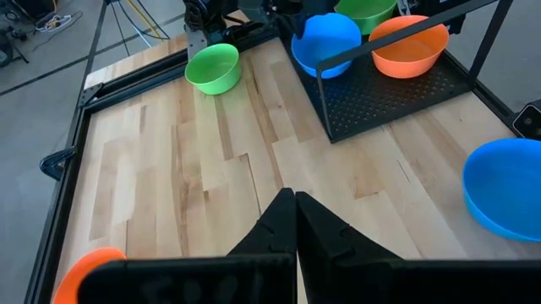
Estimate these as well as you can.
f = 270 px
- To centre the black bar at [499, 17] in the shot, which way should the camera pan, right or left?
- right
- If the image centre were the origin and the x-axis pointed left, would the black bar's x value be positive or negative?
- negative
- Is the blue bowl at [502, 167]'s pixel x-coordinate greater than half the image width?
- yes
